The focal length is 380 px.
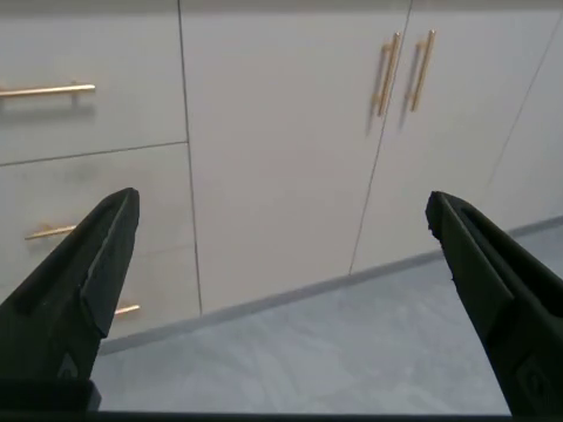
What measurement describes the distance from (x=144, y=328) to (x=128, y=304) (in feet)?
0.347

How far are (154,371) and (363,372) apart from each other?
48.6 centimetres

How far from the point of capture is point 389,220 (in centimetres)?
102.7

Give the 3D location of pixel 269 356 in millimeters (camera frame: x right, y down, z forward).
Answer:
(-32, 348, 912)

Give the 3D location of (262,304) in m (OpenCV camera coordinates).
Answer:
(-0.054, 0.246, 1.014)

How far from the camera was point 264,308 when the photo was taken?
1020 millimetres

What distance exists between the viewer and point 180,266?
799mm

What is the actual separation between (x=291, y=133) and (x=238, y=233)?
0.807 ft

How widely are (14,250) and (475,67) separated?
93.8 cm

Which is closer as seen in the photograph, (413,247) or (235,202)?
(235,202)

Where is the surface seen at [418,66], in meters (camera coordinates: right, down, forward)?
(0.257, -0.275, 0.738)

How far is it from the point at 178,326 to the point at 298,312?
0.313m

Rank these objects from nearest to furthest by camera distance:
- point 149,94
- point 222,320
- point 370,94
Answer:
point 149,94 → point 370,94 → point 222,320

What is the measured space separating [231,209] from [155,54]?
0.335 meters

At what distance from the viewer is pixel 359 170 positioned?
86.9 centimetres

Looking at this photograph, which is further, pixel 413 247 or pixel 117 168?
pixel 413 247

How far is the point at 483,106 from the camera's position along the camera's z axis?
0.898m

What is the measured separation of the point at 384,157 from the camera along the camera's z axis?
2.872 ft

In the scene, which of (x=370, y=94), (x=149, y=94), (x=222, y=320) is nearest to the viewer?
(x=149, y=94)

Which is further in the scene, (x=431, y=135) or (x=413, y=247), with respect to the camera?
(x=413, y=247)

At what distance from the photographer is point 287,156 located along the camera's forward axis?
29.61 inches

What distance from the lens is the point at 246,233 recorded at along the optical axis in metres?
0.830

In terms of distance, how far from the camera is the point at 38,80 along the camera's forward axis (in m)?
0.475
